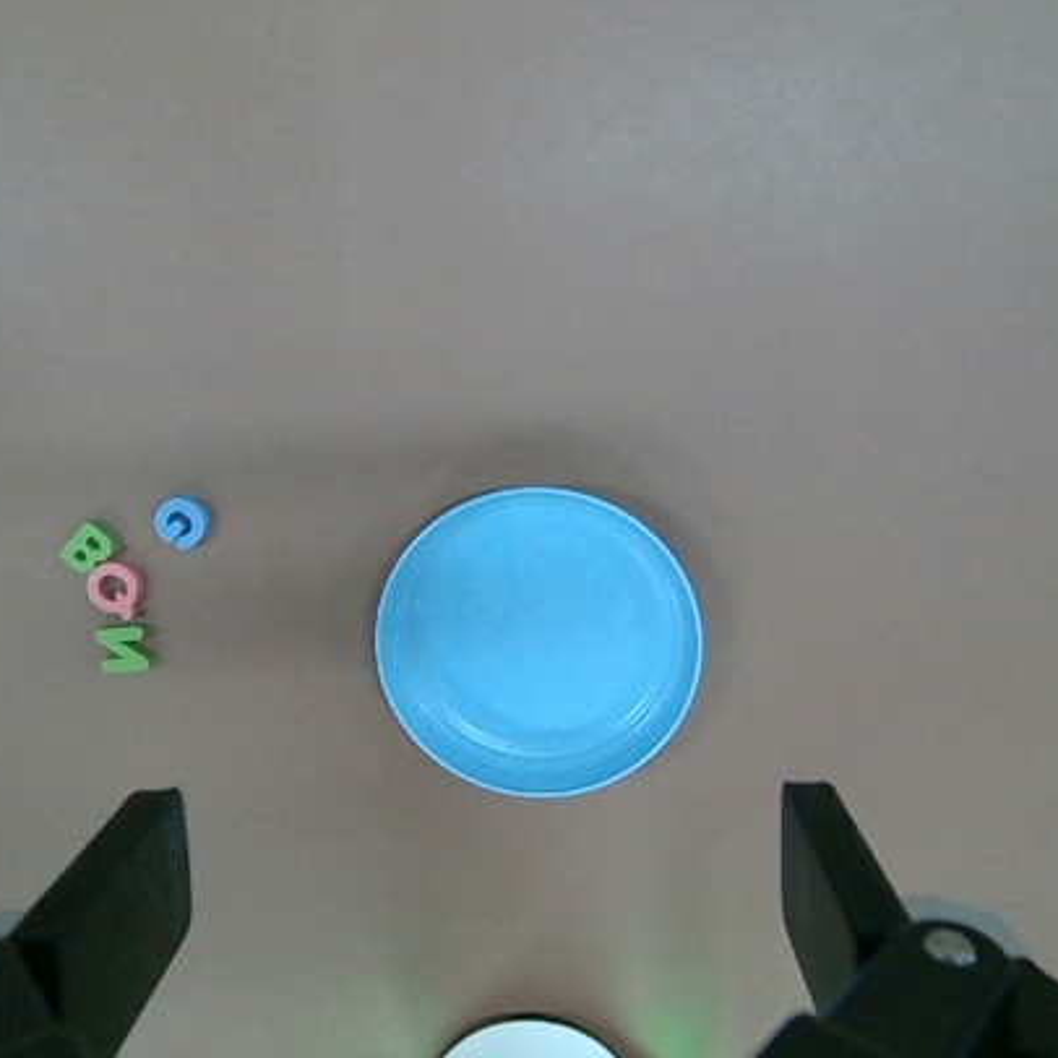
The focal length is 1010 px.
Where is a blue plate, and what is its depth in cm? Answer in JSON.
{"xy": [535, 616], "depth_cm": 62.4}
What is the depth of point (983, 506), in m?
0.61
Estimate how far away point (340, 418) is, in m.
0.61
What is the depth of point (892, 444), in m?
0.60
